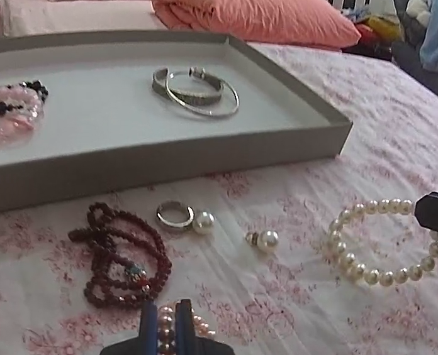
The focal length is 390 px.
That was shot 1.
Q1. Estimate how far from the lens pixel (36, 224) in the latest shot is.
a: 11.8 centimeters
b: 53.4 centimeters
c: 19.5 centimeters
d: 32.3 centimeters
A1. c

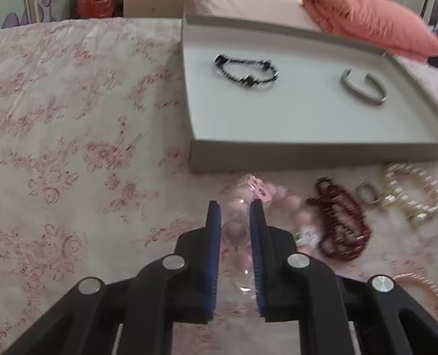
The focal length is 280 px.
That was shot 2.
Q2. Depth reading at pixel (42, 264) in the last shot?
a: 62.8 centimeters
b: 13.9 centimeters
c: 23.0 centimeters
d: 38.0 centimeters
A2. b

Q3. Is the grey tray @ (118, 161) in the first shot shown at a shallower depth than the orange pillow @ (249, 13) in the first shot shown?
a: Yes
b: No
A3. a

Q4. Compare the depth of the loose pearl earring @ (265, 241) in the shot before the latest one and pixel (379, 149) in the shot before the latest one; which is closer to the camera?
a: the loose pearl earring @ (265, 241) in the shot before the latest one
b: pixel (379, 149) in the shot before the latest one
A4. a

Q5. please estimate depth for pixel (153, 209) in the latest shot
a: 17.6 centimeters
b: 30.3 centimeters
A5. a

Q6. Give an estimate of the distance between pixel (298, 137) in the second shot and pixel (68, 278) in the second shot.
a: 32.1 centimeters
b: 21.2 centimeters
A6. b

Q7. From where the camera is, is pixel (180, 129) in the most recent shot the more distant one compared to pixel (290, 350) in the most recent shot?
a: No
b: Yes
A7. b

